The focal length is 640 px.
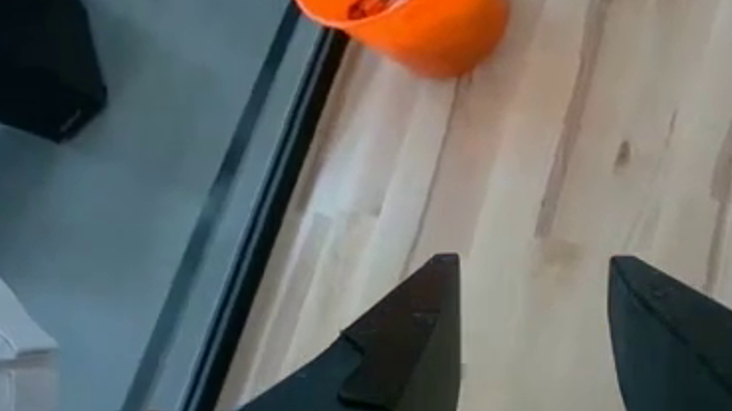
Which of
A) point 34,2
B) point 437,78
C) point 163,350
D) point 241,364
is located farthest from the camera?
point 34,2

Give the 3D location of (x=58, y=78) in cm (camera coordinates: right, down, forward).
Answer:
(-96.2, -41.0, 221.3)

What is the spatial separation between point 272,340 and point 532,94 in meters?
0.285

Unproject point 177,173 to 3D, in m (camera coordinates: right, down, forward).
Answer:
(-0.560, -0.101, 2.080)

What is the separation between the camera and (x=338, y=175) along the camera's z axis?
1.813 ft

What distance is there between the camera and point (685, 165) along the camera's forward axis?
0.385 m

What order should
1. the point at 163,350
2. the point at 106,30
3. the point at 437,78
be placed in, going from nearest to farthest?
1. the point at 437,78
2. the point at 163,350
3. the point at 106,30

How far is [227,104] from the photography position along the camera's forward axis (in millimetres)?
2044

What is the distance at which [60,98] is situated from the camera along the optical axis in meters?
2.269

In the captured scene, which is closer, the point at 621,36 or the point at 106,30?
the point at 621,36

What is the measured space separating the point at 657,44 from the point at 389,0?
0.196 meters

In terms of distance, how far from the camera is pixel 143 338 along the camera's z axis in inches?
76.95

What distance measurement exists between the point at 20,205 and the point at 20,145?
0.259m

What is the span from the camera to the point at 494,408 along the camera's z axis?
418mm

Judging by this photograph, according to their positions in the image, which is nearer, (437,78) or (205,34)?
(437,78)

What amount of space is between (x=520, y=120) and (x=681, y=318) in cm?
40.4

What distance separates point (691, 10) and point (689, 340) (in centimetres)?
41.6

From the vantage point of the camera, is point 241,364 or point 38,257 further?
point 38,257

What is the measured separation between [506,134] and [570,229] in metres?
0.091

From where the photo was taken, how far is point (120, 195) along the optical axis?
86.83 inches

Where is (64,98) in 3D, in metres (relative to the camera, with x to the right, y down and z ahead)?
(-0.969, -0.356, 2.275)

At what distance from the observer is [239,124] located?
6.532 feet

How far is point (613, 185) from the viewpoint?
0.410 m
